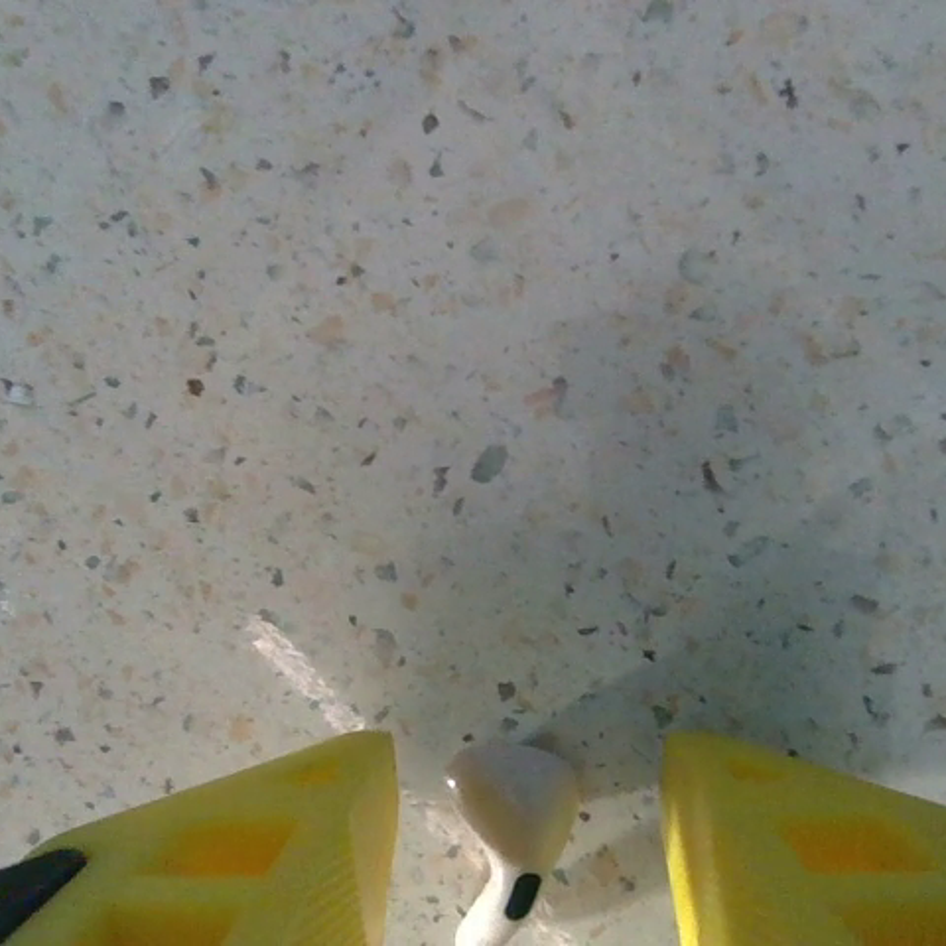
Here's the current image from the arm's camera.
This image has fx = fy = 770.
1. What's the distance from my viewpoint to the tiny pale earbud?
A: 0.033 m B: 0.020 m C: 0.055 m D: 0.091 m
D
